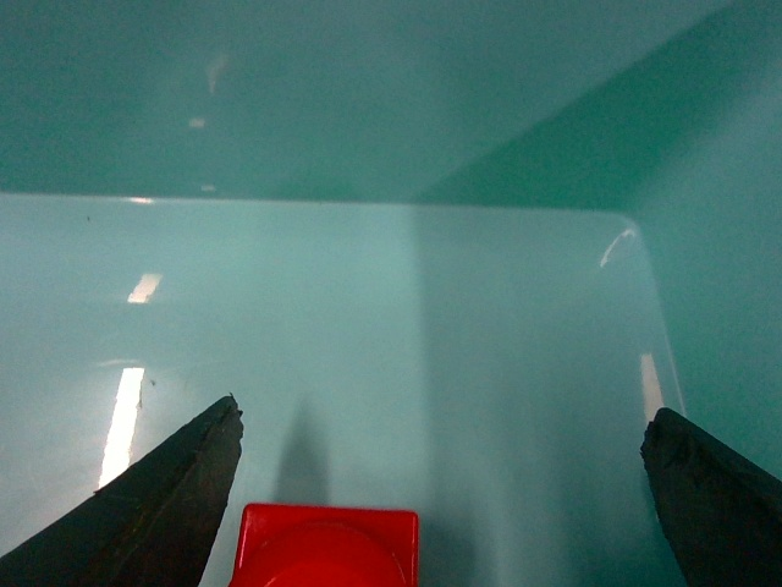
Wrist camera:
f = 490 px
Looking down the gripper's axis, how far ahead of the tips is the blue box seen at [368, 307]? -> 43 millimeters or so.
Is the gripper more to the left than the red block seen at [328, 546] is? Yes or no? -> no
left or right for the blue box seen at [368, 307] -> Going by the photo, left.
